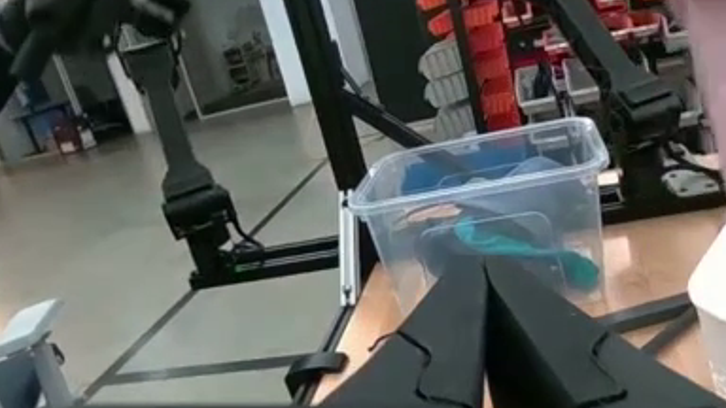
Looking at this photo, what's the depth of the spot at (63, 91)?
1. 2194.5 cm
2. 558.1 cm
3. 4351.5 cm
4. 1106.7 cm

2

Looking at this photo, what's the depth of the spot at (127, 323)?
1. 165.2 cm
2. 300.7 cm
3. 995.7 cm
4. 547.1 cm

2

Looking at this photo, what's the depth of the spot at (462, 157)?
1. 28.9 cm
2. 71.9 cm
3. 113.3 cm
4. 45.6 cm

2

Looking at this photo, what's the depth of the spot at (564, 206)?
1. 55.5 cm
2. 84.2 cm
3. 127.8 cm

1

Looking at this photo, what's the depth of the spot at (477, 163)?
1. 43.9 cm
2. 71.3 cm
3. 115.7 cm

2

